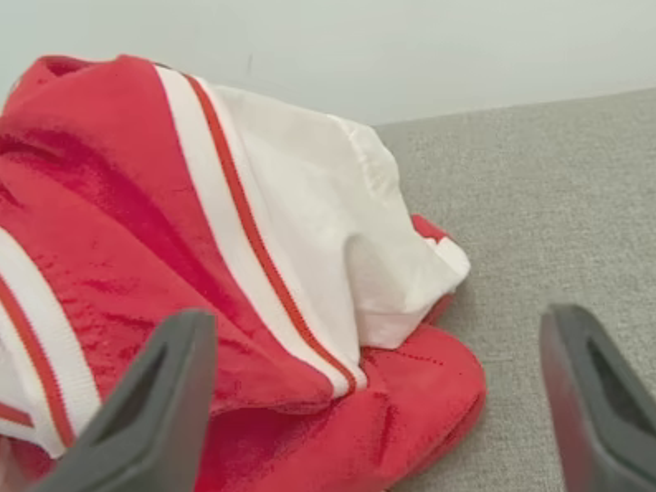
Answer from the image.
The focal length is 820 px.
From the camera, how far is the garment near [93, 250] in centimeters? 21.5 cm
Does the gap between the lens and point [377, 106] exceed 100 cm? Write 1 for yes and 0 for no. 0
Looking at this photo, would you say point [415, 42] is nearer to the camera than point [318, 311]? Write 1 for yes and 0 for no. 0
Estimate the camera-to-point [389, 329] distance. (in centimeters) 25.4 cm
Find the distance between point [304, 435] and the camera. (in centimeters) 21.6 cm
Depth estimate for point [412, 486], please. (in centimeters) 23.8 cm
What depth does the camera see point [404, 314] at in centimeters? 25.4 cm
